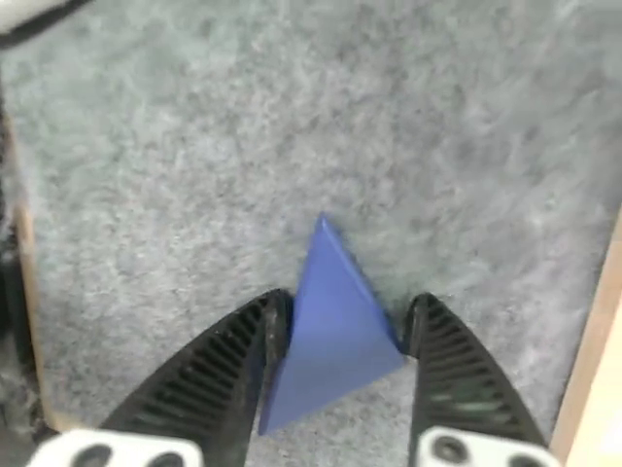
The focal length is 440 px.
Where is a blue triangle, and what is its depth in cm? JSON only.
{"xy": [335, 331], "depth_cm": 11.2}
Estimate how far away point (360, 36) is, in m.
0.094
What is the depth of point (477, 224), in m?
0.111
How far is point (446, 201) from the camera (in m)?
0.109
